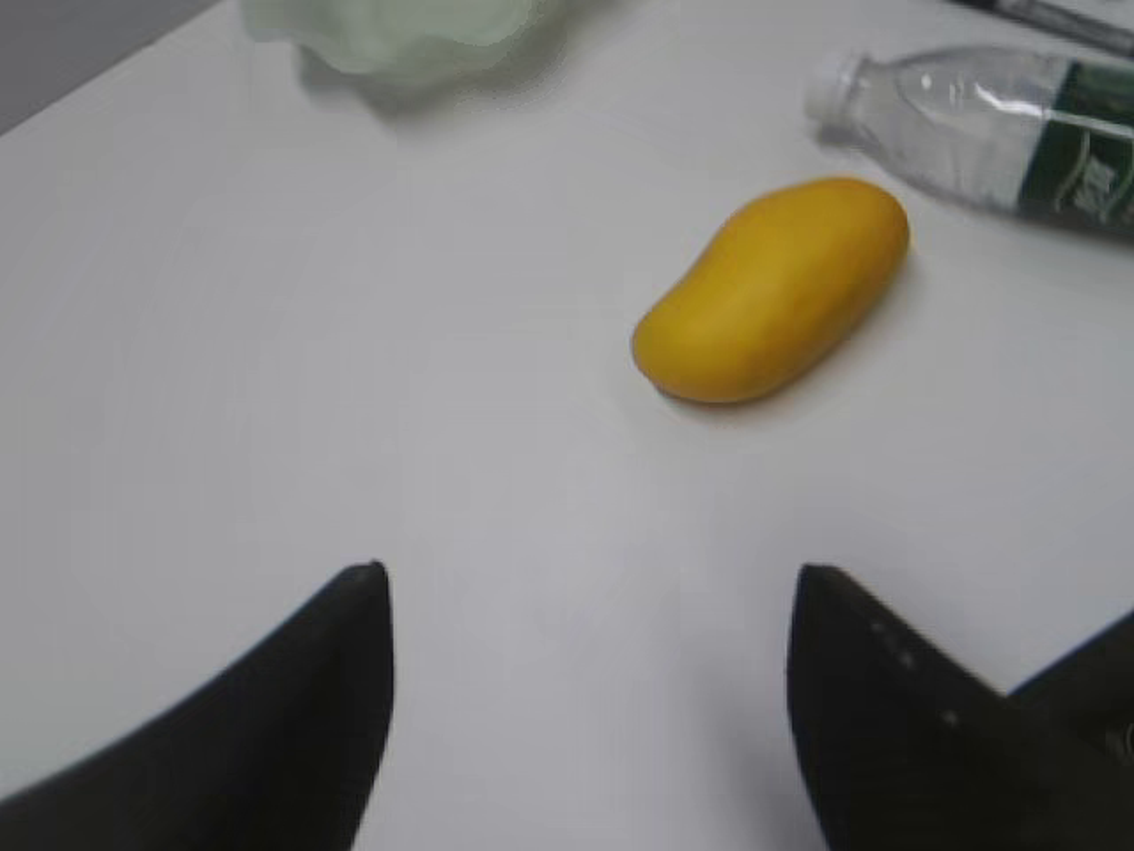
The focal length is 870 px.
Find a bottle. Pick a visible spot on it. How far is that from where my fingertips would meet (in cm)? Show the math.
Where the fingertips would meet: pixel (583, 624), depth ≈ 12.0 cm
Bottle: pixel (1010, 132), depth ≈ 33.7 cm
Forward = object depth - fingertip depth = 33.7 - 12.0 = 21.7 cm
Right of the fingertips ≈ 16.8 cm
Down from the fingertips ≈ -13.2 cm
Total distance = √(forward² + right² + down²) = √(21.7² + 16.8² + (-13.2)²) = 30.5 cm
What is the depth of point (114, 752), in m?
0.075
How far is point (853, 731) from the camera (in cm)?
9.4
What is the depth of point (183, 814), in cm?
6.5
